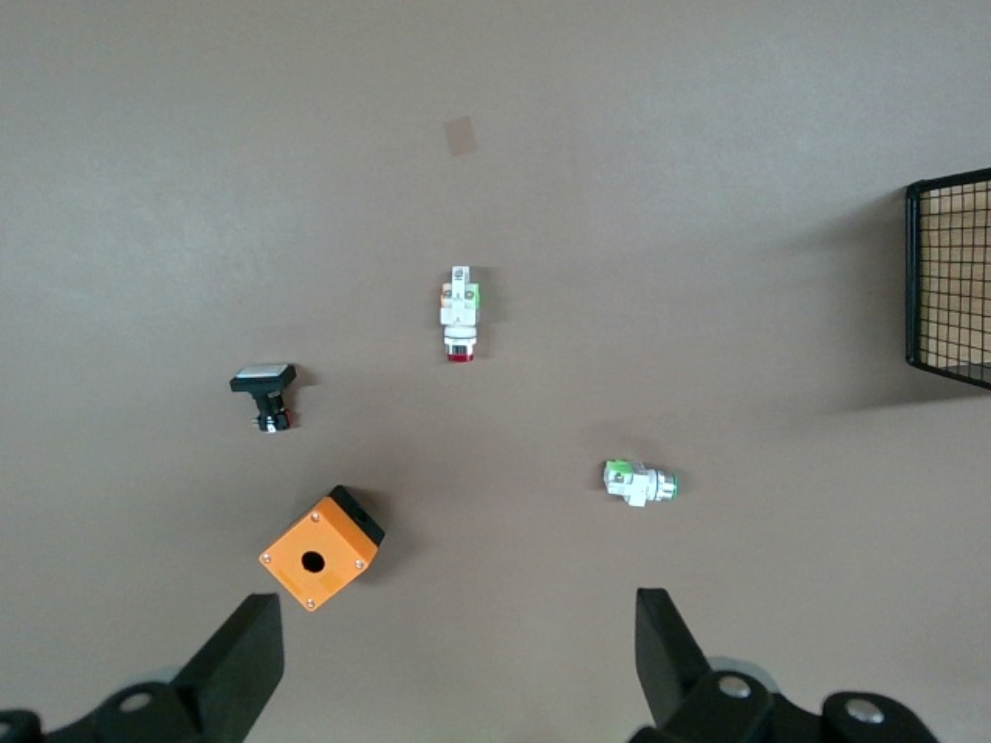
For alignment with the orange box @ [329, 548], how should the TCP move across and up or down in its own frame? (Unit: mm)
left by 144 mm, down by 124 mm
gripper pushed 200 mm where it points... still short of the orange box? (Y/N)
Y
